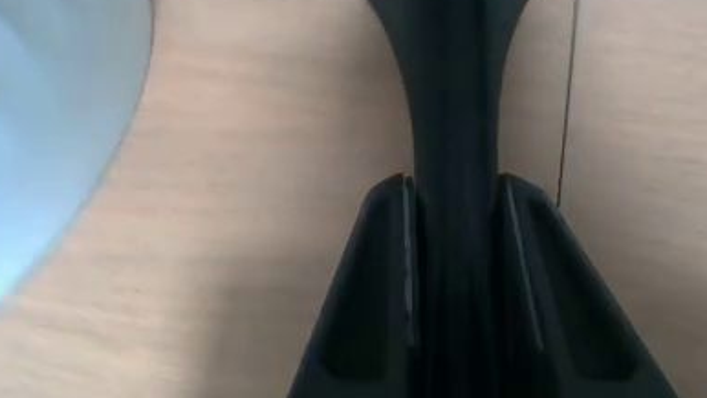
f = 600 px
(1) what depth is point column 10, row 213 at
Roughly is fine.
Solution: 16 centimeters.
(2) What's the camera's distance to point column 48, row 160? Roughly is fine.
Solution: 16 centimeters.
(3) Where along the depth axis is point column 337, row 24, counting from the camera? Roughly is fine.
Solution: 17 centimeters.
